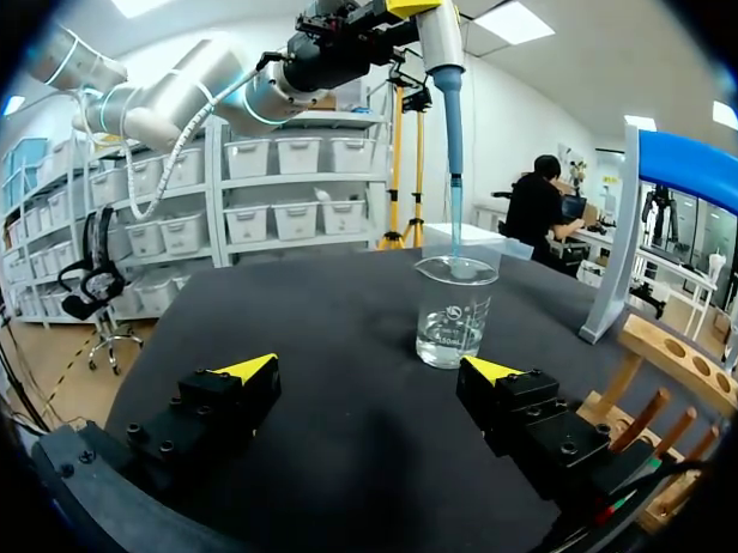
Operator: Distance of the surface at (412,283) from the lens?
(a) 37 cm
(b) 23 cm
Robot: a
Operator: Distance of the surface at (264,93) from the lens?
(a) 4 cm
(b) 7 cm
(c) 23 cm
(d) 13 cm
Robot: c
Operator: Distance of the surface at (502,152) from the lens?
(a) 248 cm
(b) 159 cm
(c) 102 cm
Robot: a
Operator: Distance of the surface at (313,160) from the lens?
(a) 145 cm
(b) 277 cm
(c) 528 cm
(d) 76 cm
Robot: a
Operator: Distance of the surface at (368,182) from the lens?
(a) 200 cm
(b) 143 cm
Robot: a
